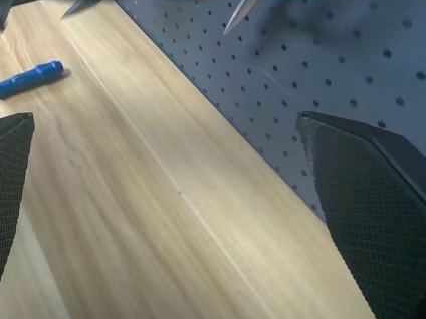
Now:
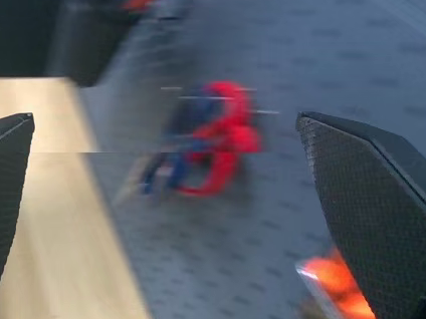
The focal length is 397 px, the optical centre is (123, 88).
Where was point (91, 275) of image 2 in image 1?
[194, 151]
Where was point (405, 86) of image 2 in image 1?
out of view
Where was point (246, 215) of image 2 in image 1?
[368, 9]
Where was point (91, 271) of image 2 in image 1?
[192, 148]
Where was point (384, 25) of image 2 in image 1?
out of view
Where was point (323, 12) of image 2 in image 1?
out of view
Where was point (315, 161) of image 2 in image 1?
on the gripper
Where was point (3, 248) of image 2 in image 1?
on the gripper
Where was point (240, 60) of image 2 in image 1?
out of view
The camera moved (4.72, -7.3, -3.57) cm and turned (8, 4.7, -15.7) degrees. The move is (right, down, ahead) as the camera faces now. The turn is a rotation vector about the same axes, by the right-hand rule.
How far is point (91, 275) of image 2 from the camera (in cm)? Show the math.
Match in image 1: (194, 151)
Lens distortion: small
Without the rotation = (194, 151) rotated by (-8, -4.7, 15.7) degrees = (135, 221)
Disparity in y = 221 − 275 = -54 px
Pixels from centre = 221 − 88 = 133 px
Depth = (focal length × move down − pixels from centre × move ahead) / disparity = (397 × (-7.3) − 133 × (-3.57)) / (-54) = (-2898.1 − (-474.81)) / (-54) = -2423.29 / (-54) = 44.9 cm
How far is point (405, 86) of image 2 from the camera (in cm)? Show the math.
Match in image 1: out of view, so can't triangulate
Estimated depth ≈ 21.2 cm
